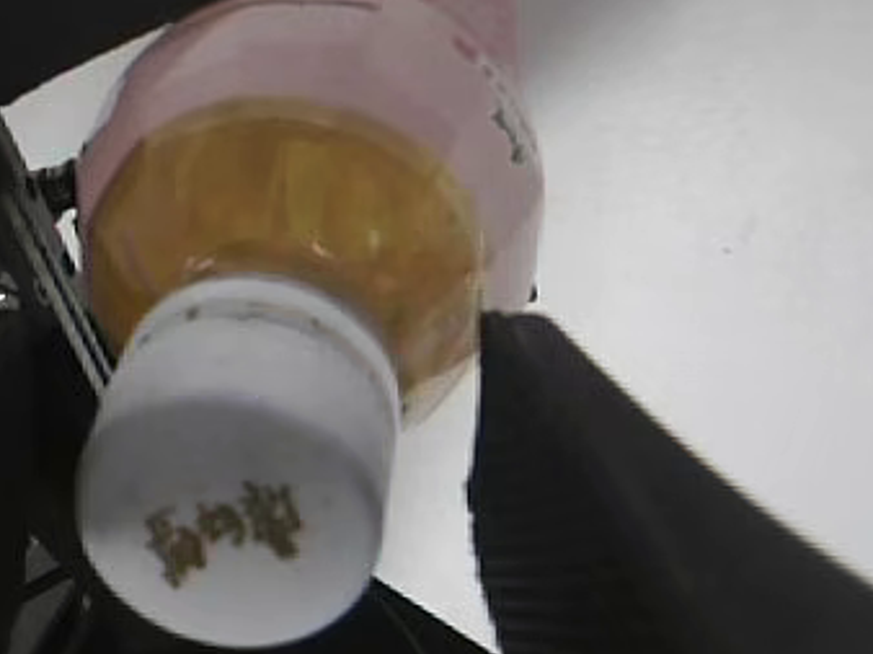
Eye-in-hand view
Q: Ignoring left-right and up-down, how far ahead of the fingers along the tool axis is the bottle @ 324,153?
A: around 24 millimetres
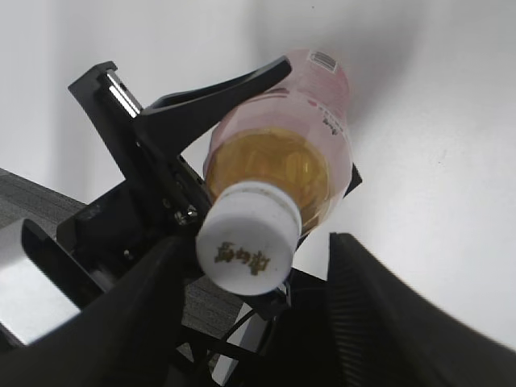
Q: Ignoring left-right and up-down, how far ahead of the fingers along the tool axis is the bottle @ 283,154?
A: around 22 millimetres
